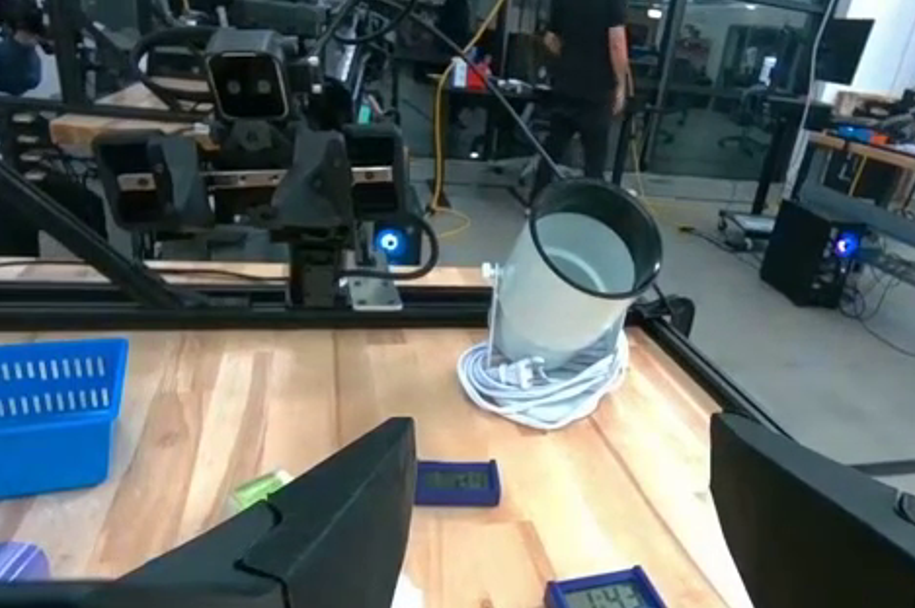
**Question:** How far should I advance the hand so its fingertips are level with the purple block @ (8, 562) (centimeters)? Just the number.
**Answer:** 15.8

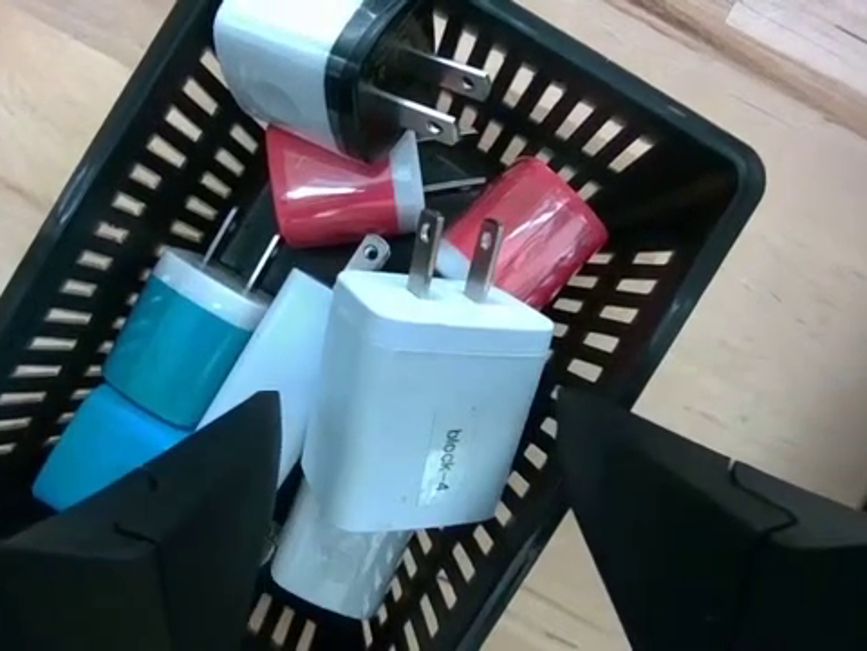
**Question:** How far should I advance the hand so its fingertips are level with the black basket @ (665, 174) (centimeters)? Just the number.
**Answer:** 2.7

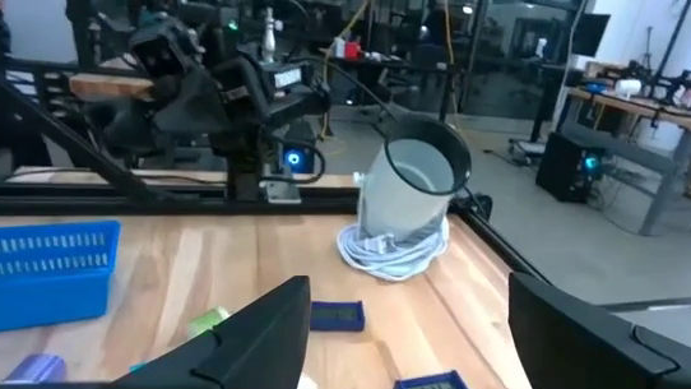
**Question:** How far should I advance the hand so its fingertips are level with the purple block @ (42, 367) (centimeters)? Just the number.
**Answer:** 15.7

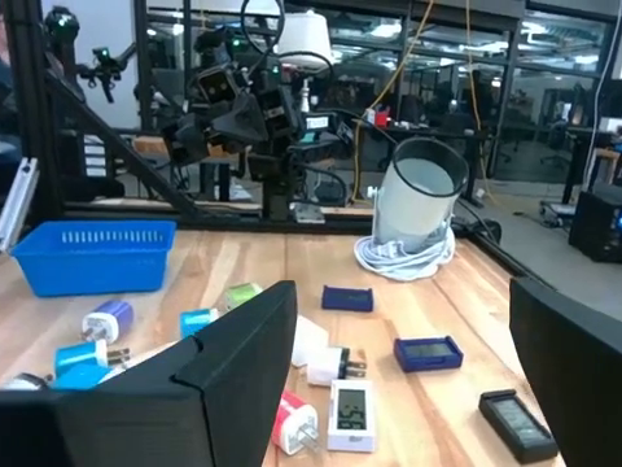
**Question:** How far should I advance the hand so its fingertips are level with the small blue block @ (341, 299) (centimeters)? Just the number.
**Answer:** 35.2

